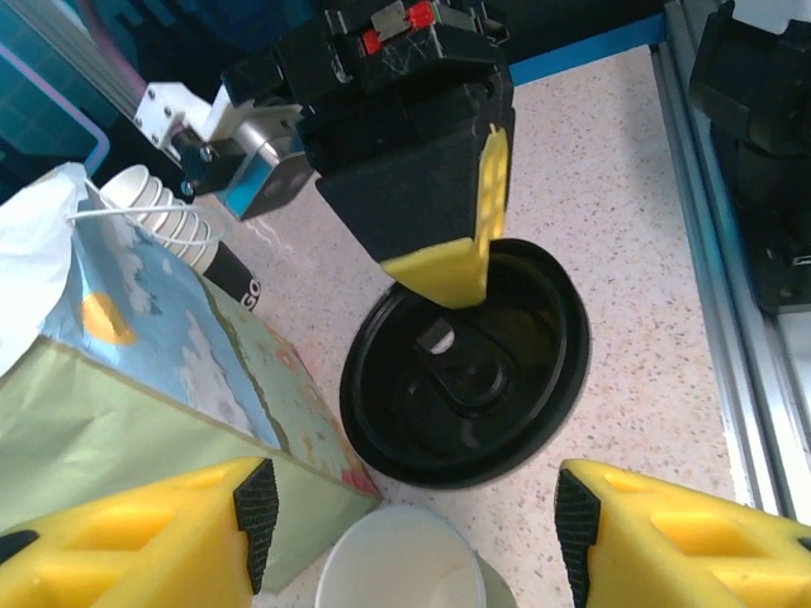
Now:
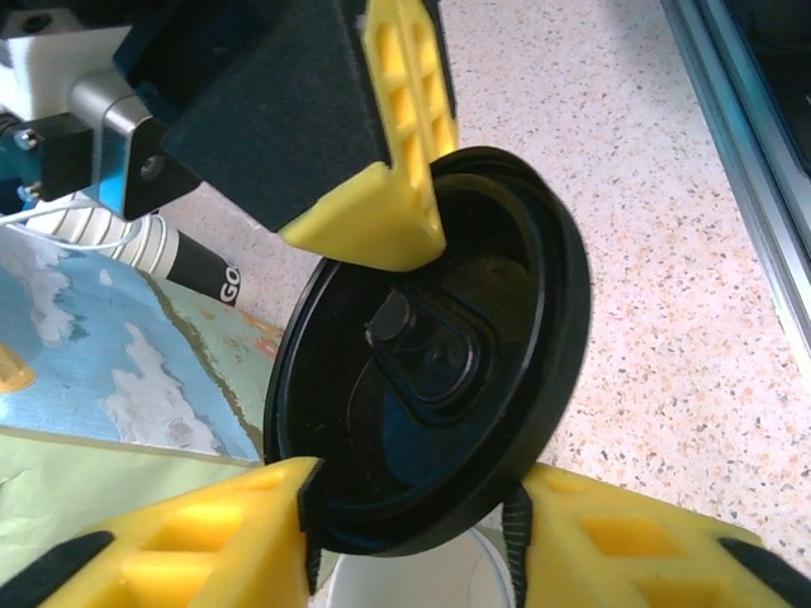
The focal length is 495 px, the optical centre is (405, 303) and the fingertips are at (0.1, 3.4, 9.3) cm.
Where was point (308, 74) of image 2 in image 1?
[441, 176]
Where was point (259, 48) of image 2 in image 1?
[413, 152]
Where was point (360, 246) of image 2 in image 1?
[432, 285]
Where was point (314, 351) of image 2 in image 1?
[379, 350]
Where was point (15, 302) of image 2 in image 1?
[115, 273]
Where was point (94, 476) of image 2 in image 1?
[159, 430]
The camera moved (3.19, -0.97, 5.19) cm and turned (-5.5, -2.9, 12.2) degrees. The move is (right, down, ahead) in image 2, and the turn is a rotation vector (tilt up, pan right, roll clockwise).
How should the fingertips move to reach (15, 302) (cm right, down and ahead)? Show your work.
Same point in image 1: (115, 273)
Lens distortion: small
Corrected for the turn = (115, 273) rotated by (5.5, 2.9, -12.2) degrees = (142, 285)
Shift in x = 142 - 15 = 127 px
Pixels from centre = 142 - 405 = -263 px
Depth = (focal length * move right - pixels from centre * move ahead) / shift = (495 * 3.19 - (-263) * 5.19) / 127 = (1579.05 - (-1364.97)) / 127 = 2944.02 / 127 = 23.2 cm
Right of the camera ≈ -18.6 cm
Down from the camera ≈ -0.1 cm
Offset = (right, down, depth) - fingertips = (-18.6, -0.1, 23.2) - (0.1, 3.4, 9.3) = (-18.7, -3.5, 13.9) cm
Between the fingers? no
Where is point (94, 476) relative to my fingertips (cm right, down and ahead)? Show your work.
Same point in image 1: (159, 430)
Lens distortion: small
Corrected for the turn = (159, 430) rotated by (5.5, 2.9, -12.2) degrees = (220, 422)
Shift in x = 220 - 94 = 126 px
Pixels from centre = 220 - 405 = -185 px
Depth = (focal length * move right - pixels from centre * move ahead) / shift = (495 * 3.19 - (-185) * 5.19) / 126 = (1579.05 - (-960.15)) / 126 = 2539.2 / 126 = 20.2 cm
Right of the camera ≈ -12.9 cm
Down from the camera ≈ 7.2 cm
Offset = (right, down, depth) - fingertips = (-12.9, 7.2, 20.2) - (0.1, 3.4, 9.3) = (-13.0, 3.8, 10.9) cm
Between the fingers? no
